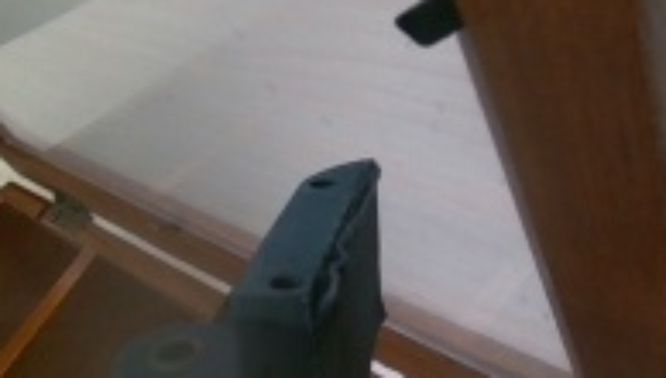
For this photo, is the spot at pixel (53, 256) or the spot at pixel (145, 362) closer to the camera?
=> the spot at pixel (145, 362)
Distance of the spot at pixel (369, 183) from the lens?
=> approximately 92mm
Depth of the spot at pixel (173, 345) from the viewer?
=> approximately 70mm
